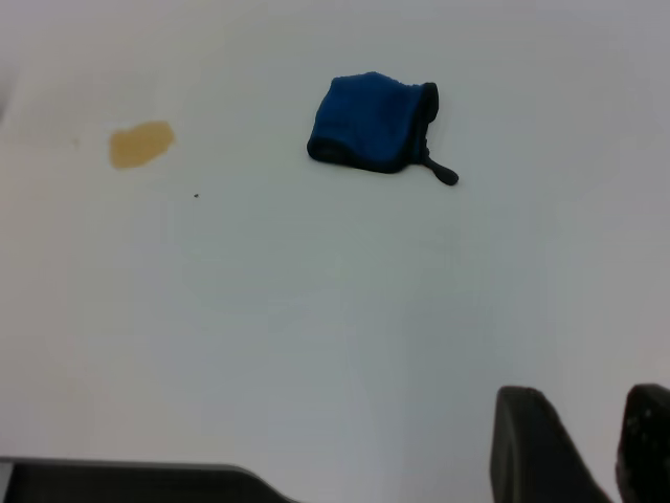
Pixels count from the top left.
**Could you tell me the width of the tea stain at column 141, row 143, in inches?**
2.6 inches

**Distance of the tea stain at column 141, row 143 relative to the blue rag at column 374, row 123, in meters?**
0.234 meters

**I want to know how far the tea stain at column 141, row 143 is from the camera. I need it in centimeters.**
64.4 centimeters

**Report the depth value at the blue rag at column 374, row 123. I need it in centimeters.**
62.4 centimeters

